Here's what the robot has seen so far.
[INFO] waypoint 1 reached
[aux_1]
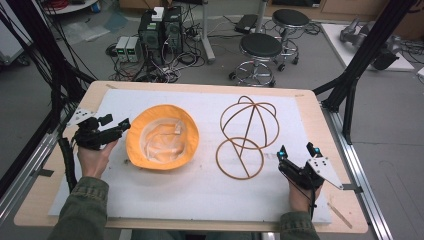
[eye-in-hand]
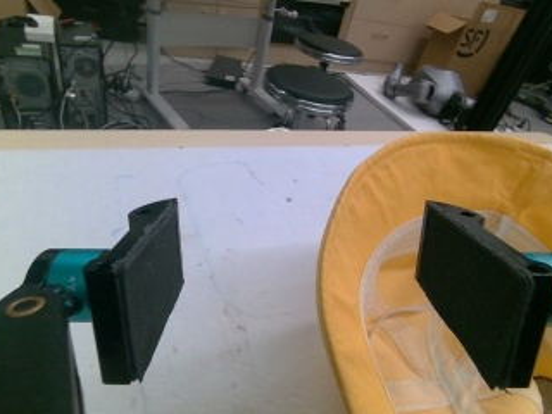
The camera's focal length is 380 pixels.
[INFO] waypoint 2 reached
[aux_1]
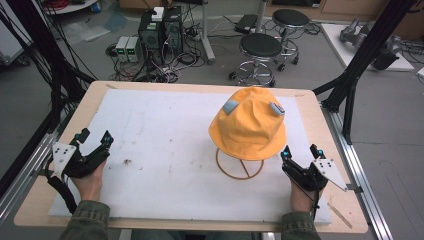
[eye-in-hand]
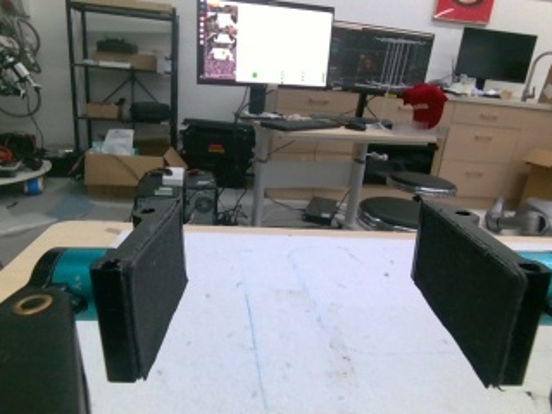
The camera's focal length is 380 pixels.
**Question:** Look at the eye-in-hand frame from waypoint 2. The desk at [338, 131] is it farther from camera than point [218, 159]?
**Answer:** No

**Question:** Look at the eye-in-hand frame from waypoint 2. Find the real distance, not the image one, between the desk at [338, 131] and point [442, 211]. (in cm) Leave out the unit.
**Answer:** 152.6

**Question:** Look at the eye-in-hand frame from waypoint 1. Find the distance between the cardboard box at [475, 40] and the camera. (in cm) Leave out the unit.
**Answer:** 276.4

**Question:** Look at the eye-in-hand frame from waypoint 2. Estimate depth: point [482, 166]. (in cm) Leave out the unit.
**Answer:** 295.8

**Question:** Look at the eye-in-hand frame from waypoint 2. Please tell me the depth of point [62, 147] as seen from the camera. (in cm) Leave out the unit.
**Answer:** 291.4

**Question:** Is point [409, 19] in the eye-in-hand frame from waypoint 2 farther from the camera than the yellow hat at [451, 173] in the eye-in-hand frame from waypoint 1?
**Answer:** Yes

